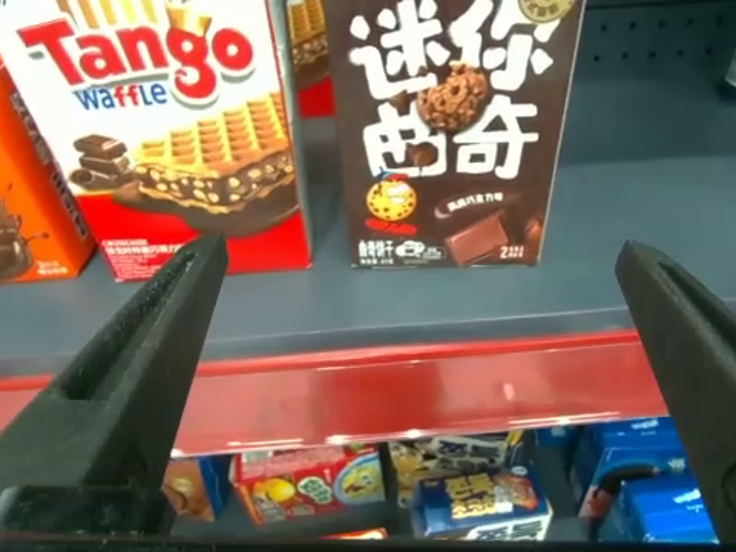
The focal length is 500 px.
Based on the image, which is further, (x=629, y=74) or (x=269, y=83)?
(x=629, y=74)

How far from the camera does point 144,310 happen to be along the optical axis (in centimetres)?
9.7

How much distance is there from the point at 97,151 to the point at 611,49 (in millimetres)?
413

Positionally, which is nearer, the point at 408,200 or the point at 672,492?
the point at 408,200

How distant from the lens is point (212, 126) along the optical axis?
18.5 centimetres

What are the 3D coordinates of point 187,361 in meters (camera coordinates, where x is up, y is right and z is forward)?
(-0.017, -0.037, 0.104)

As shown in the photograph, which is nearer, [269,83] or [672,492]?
[269,83]

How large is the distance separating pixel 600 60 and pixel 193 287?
443mm

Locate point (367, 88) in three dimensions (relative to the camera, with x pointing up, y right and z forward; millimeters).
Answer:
(69, 0, 185)

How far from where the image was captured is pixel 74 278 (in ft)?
0.79

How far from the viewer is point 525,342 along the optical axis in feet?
0.64

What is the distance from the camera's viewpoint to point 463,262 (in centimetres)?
22.7

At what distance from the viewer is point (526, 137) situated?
0.19m

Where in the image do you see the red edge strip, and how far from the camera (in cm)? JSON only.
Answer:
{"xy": [397, 376], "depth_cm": 19.5}

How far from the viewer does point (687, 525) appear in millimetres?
395

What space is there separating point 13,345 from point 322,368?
13.0 centimetres

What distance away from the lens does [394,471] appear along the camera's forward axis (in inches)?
21.45

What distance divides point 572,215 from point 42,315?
0.26 metres
